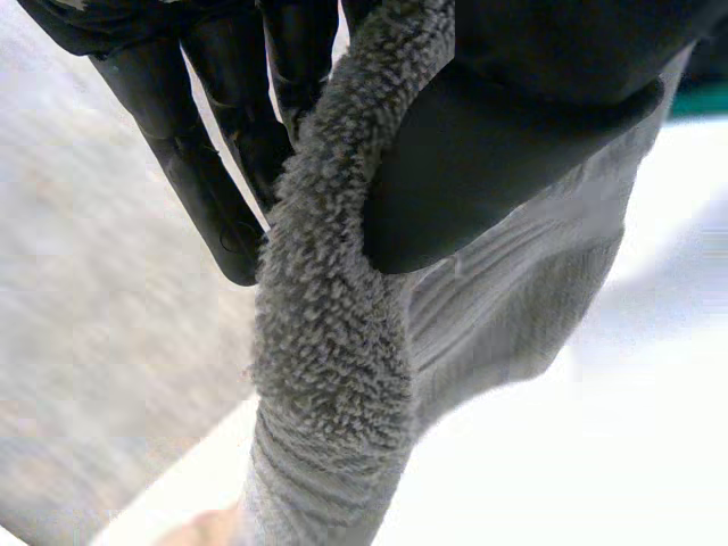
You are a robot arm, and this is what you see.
Along the viewing direction, how far away is the spot at [107, 400]? A rough figure will do. Use a full sentence.
Answer:
Looking through the camera, the spot at [107, 400] is about 615 millimetres away.
Say the depth of the spot at [2, 329]. A rough figure will do. Use a full sentence.
Answer:
Looking through the camera, the spot at [2, 329] is about 557 millimetres away.
Report the depth difference of the spot at [152, 276] with respect to the spot at [700, 188]. A rough figure will do. Use a full sentence.
Answer:
In this image, the spot at [152, 276] is behind the spot at [700, 188] by roughly 160 millimetres.
